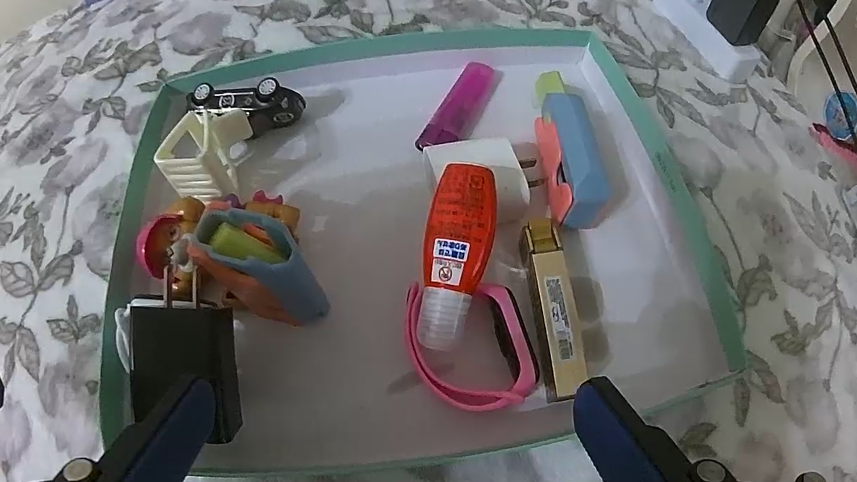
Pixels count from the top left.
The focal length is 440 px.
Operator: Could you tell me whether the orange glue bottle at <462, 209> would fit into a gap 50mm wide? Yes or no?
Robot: Yes
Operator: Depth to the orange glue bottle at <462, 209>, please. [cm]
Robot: 17.1cm
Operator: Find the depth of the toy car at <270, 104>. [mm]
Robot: 226mm
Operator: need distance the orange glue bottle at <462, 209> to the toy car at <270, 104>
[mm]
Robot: 128mm
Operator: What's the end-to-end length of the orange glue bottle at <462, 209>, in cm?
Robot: 7.6cm
